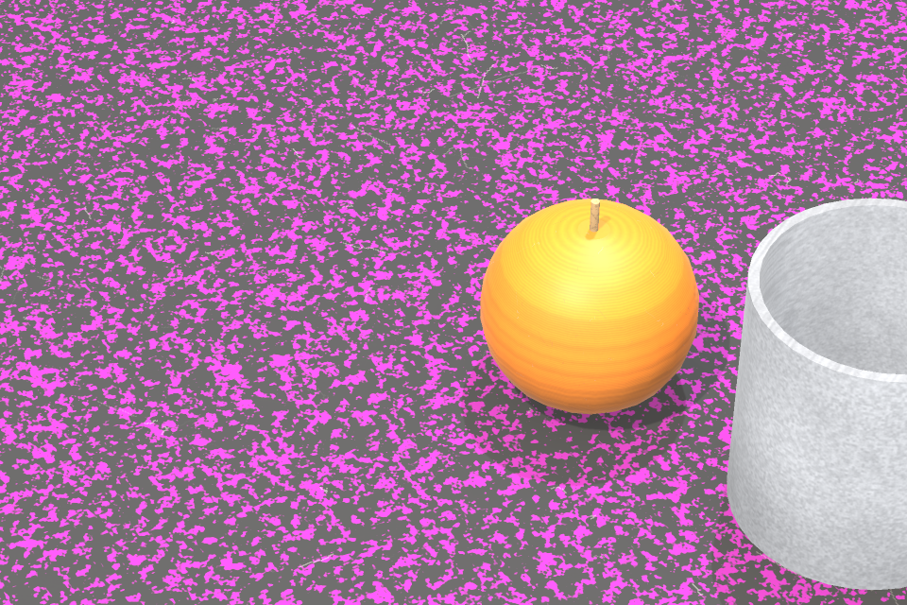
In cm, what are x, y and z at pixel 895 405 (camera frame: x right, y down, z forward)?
(11.4, 2.6, 76.8)

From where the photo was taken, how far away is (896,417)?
0.770 meters

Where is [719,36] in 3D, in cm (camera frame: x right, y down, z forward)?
(8.9, -8.9, 100.4)

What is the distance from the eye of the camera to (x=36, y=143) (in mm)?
955

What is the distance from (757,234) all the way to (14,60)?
0.836 feet

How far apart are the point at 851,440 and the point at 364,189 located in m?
0.221

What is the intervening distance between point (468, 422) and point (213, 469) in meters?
0.075

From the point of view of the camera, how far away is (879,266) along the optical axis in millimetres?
830

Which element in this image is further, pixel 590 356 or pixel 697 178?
pixel 697 178

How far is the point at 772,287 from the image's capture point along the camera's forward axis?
2.679ft

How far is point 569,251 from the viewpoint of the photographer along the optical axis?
32.72 inches

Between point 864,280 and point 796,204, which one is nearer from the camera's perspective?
point 864,280

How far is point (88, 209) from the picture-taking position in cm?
93.1

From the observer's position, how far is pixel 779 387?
0.783 meters

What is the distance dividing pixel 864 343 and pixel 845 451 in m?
0.075

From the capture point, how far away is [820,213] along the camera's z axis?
2.667 feet

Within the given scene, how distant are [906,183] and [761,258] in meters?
0.162

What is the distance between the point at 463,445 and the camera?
853 millimetres

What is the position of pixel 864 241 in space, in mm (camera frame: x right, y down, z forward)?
(113, -17, 824)

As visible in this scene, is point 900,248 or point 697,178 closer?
point 900,248
